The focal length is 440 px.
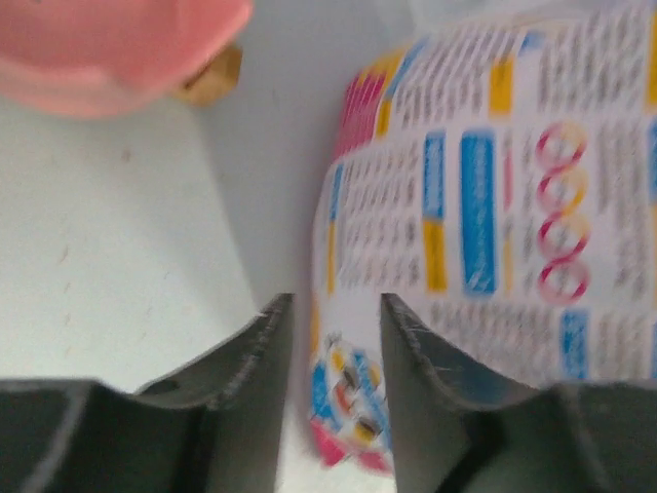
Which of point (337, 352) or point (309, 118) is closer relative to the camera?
point (337, 352)

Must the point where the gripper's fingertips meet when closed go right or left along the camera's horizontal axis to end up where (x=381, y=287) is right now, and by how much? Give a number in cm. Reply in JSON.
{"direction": "right", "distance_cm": 2.2}

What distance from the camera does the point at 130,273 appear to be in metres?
0.23

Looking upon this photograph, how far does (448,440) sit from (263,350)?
4.6 centimetres

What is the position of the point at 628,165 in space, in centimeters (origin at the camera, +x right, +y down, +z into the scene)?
(11.3, -3.0, 16.2)

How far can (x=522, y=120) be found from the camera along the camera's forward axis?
7.04 inches

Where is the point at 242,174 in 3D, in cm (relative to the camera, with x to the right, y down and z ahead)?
(-5.3, -4.5, 27.5)

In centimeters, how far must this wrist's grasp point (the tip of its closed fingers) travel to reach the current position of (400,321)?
3.8

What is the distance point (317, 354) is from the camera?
0.807 ft

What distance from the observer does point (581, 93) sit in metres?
0.17

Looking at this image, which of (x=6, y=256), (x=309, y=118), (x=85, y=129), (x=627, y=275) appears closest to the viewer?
(x=627, y=275)

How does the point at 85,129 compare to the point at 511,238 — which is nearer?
the point at 511,238

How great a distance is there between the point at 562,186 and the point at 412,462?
127 millimetres

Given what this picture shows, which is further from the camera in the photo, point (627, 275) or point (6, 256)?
point (6, 256)

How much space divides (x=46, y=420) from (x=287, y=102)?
0.29 m

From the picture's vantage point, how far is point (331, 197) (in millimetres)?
242

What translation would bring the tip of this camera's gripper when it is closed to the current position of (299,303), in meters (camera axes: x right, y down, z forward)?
(-0.022, 0.019, 0.147)

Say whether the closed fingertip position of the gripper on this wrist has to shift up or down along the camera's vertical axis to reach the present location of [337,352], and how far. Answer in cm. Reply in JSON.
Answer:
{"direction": "down", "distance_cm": 3.5}

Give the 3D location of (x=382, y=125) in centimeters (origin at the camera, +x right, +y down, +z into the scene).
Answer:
(2.7, -6.0, 21.9)

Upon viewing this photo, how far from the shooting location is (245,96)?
0.28 metres

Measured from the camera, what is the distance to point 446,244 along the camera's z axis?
191 mm

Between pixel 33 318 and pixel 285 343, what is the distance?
14.0cm

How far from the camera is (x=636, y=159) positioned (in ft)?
0.53

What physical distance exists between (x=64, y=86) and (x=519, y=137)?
0.572 feet

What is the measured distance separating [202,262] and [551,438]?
235mm

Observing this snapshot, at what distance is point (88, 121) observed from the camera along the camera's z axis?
0.22 metres

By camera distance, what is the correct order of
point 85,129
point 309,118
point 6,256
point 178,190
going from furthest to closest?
point 309,118 > point 178,190 > point 85,129 > point 6,256
